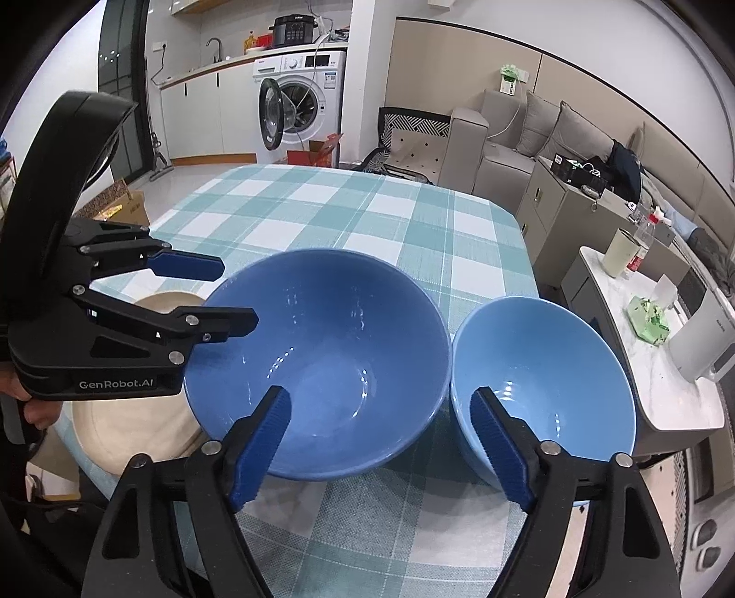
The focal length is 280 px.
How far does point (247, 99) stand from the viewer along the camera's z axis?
135.5cm

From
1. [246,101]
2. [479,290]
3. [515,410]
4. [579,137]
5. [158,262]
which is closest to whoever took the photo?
[158,262]

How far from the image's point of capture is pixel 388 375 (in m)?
0.201

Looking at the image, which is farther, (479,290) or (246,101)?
(246,101)

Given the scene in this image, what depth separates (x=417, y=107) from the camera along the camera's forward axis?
1638 mm

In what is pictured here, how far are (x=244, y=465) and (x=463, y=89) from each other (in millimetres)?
2230

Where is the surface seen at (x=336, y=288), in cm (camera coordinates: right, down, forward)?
(-3.5, -2.4, 22.3)

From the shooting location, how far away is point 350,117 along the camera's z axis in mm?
1376

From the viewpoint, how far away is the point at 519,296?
21.3 cm

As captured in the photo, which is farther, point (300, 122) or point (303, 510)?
point (300, 122)

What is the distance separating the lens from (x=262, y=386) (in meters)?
0.192

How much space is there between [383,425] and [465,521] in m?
0.113

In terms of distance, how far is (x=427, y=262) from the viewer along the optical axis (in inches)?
14.68

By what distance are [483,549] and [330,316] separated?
232 mm

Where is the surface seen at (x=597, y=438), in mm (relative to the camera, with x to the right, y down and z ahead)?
(175, 97, 162)

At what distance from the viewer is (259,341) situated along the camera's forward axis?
203mm

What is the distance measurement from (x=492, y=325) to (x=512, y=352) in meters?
0.042

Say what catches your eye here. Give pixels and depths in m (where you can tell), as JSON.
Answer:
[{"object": "light blue bowl", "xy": [543, 392], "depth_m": 0.225}, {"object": "beige plate", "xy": [132, 432]}, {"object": "checked tablecloth", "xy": [349, 207], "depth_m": 0.457}]
